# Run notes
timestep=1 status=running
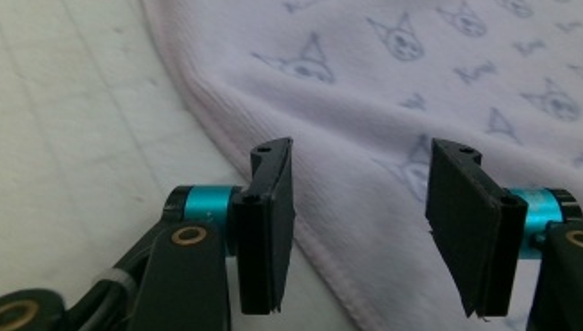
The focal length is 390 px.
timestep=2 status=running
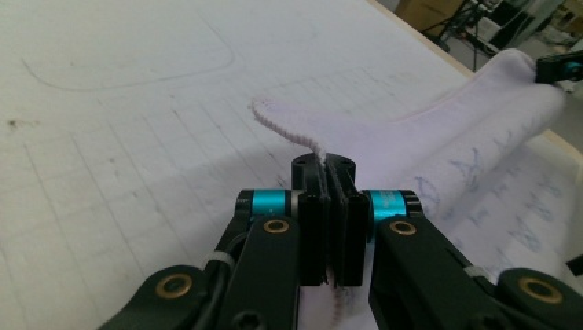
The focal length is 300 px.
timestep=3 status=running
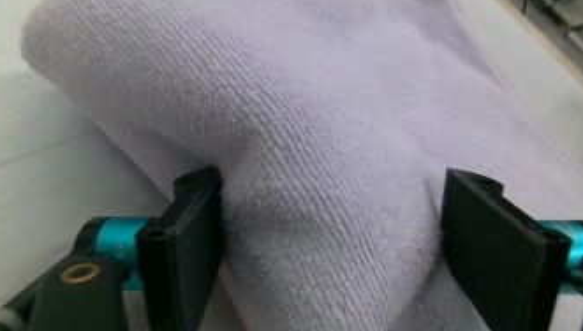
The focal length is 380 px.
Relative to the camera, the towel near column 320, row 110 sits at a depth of 3 inches.
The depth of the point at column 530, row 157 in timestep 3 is 8 inches.
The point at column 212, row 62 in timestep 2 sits 10 inches from the camera.
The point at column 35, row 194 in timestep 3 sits 4 inches from the camera.
